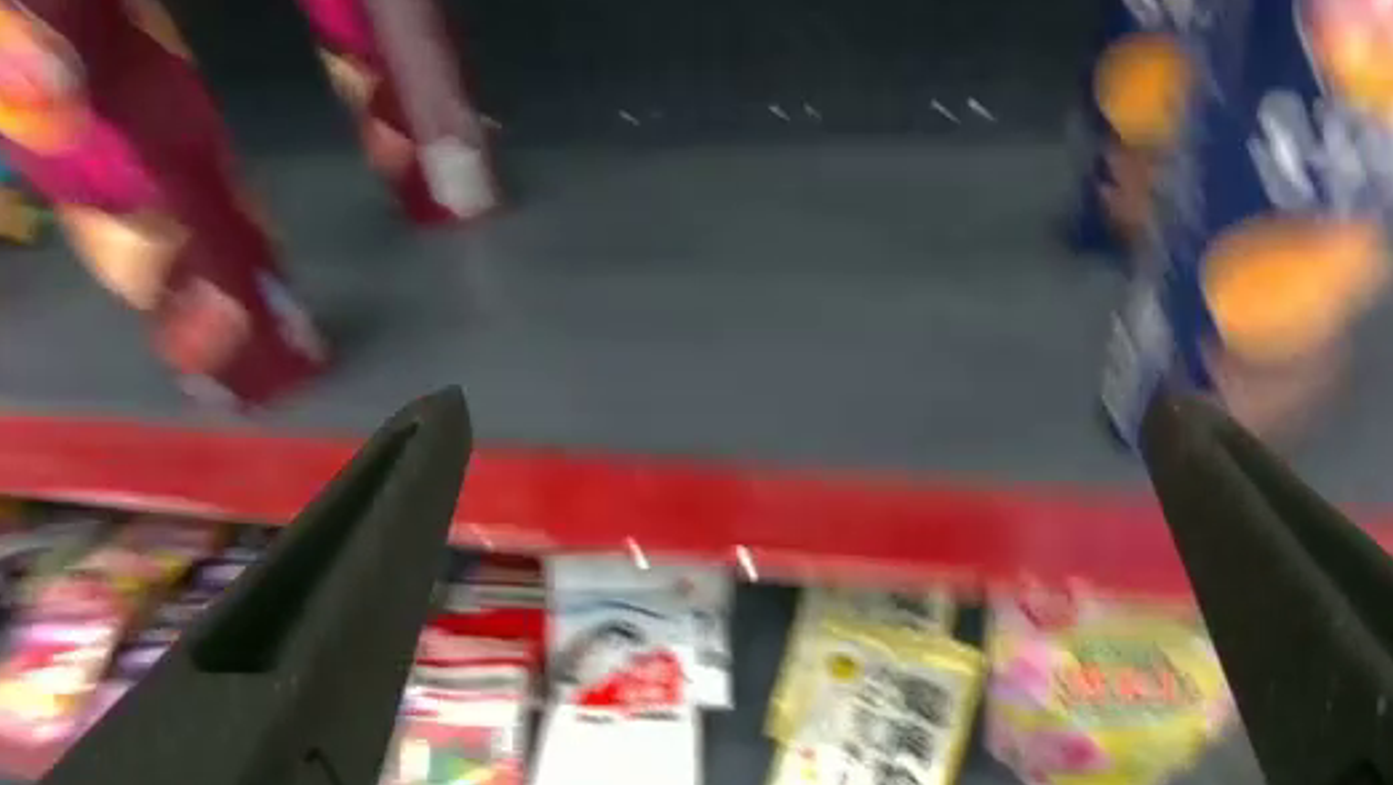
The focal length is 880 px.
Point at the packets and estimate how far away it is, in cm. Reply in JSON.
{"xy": [871, 716], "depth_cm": 69.0}
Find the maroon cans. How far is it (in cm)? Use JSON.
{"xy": [164, 209], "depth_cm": 32.4}
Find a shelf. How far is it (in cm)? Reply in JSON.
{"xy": [764, 287], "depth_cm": 43.2}
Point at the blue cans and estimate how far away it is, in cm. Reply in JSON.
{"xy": [1244, 209], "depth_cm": 23.7}
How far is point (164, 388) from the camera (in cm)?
41.7
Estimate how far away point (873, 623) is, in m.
0.748
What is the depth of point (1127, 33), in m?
0.348
